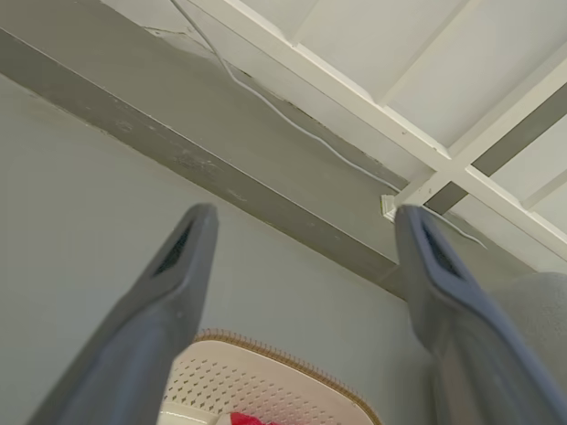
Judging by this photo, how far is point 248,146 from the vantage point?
2.706 ft

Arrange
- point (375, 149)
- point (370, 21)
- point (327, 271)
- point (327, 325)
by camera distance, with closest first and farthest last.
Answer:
point (327, 325)
point (327, 271)
point (370, 21)
point (375, 149)

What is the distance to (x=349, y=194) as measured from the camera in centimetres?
93.3

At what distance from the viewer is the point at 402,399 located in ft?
2.49

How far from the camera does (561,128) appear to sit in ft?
3.31

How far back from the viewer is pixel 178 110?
0.77m

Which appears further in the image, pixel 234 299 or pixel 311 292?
pixel 311 292

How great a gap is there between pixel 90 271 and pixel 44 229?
8.1 cm

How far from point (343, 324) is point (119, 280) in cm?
38.9

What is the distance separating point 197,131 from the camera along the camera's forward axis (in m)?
0.77

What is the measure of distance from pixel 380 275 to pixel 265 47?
48.6cm

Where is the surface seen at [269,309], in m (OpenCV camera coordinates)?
(-0.023, 0.153, 0.714)

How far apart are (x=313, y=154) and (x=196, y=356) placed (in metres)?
0.56

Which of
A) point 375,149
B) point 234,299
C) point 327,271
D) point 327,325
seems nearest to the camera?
point 234,299

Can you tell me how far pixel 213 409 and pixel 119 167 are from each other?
39.7 centimetres

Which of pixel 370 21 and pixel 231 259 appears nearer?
pixel 231 259

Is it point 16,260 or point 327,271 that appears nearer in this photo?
point 16,260

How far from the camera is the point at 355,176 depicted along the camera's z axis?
3.259ft

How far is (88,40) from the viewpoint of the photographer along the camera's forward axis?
751 millimetres

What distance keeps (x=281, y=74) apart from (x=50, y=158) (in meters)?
0.56

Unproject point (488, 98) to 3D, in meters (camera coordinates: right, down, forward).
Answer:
(0.487, -0.273, 1.033)

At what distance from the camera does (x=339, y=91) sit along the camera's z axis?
31.04 inches

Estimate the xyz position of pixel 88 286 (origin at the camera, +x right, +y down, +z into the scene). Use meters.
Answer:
(-0.248, 0.093, 0.568)
